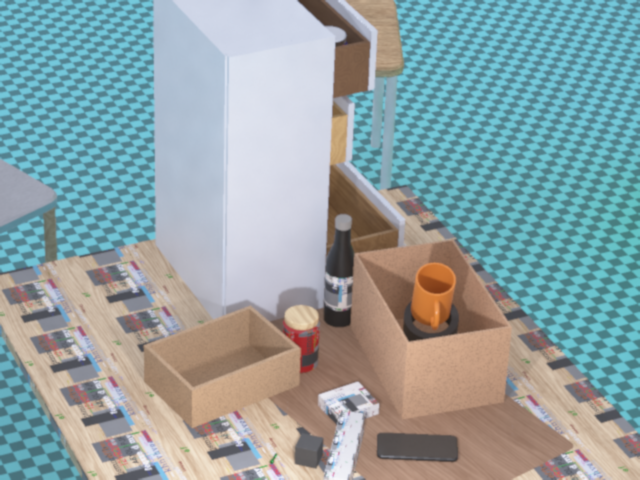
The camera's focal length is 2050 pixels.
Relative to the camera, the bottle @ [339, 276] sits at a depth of 3.91 m.
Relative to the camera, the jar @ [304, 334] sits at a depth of 3.79 m.
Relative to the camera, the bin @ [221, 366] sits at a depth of 3.85 m.
